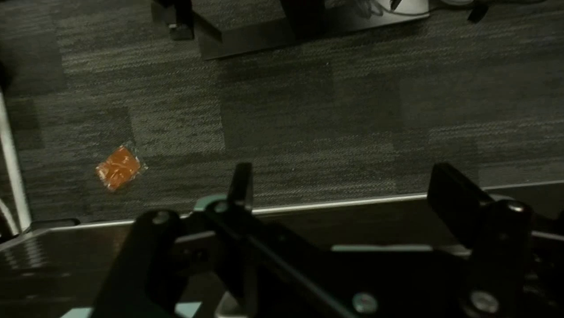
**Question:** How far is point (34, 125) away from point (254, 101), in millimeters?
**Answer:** 735 mm

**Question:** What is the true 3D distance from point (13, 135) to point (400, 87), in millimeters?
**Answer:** 1255 mm

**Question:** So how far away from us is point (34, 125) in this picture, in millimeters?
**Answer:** 1072 mm

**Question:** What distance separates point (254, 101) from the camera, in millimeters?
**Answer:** 988 mm

